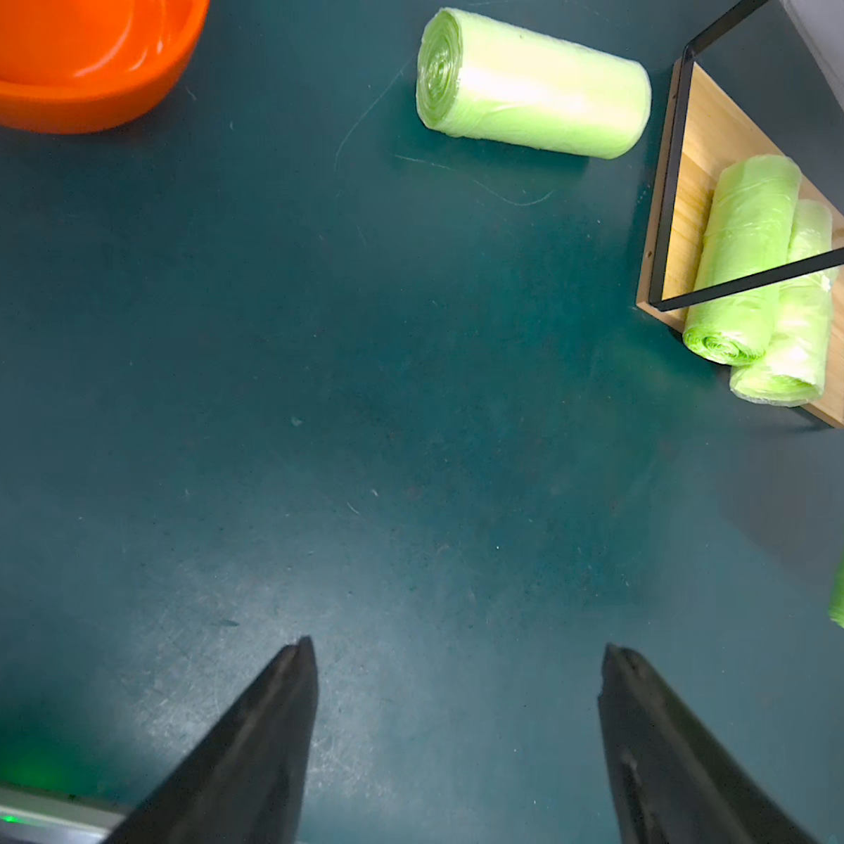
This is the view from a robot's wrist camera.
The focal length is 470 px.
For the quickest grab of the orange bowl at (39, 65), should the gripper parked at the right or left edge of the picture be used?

Left.

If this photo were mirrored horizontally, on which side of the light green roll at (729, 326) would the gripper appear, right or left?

Right.

